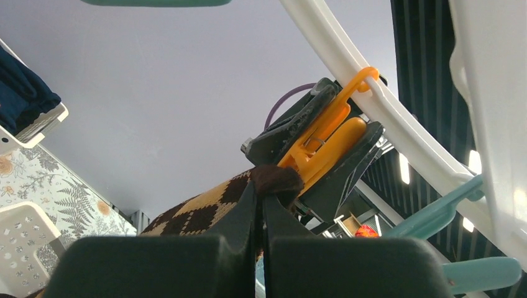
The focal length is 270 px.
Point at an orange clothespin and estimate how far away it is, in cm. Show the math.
Pixel: (302, 158)
Edges: (320, 115), (353, 145)
Span in the image = sqrt((353 - 320)^2 + (145 - 115)^2) = 45 px
Actual span ≈ 2.3 cm
Depth = focal length * actual span / span in the image = 270 * 2.3 / 45 = 13.8 cm
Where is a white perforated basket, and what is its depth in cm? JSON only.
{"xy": [30, 136], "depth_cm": 47.0}
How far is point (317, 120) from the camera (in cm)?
13.8
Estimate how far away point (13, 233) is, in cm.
37.0
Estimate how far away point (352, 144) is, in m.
0.127
